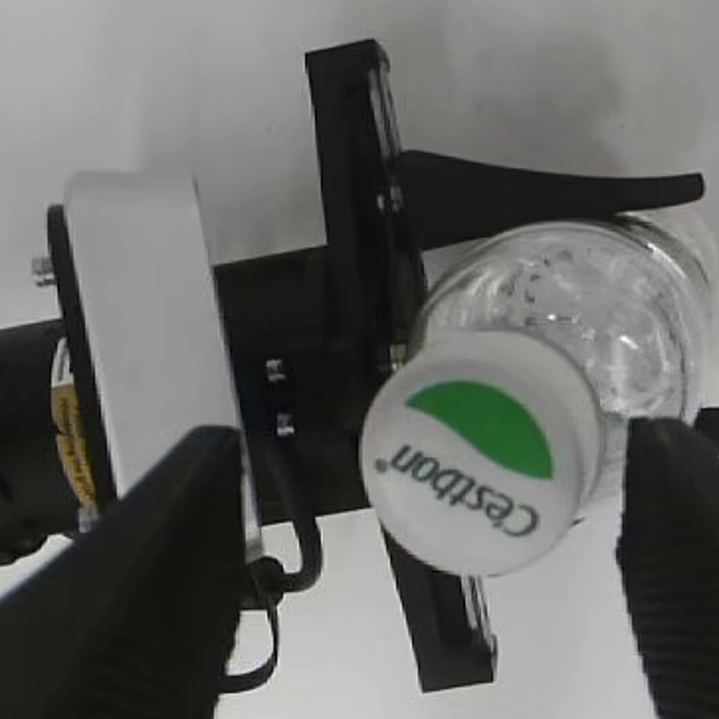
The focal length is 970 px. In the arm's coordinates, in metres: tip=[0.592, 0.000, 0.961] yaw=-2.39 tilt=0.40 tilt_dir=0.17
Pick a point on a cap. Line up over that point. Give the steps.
Cap: at (490, 472)
Spot straight below the gripper: (443, 484)
Error right in the picture ≈ 0.006 m
Error up in the picture ≈ 0.002 m
Picture right, in the arm's axes = (cos(yaw), sin(yaw)) = (cos(-2.39), sin(-2.39)) = (-0.731, -0.683)
Picture up, in the arm's axes = (-sin(yaw), cos(yaw)) = (0.683, -0.731)
Move = error right × picture right + error up × picture up = 0.006 × (-0.731, -0.683) + 0.002 × (0.683, -0.731) = (-0.003, -0.006) m
Target = tip + move = (0.592, 0.000) + (-0.003, -0.006) = (0.589, -0.006) m
Length of the move = √((-0.003)² + (-0.006)²) = 0.007 m
Already lined up (within 0.02 m)? 0.007 < 0.02, so yes
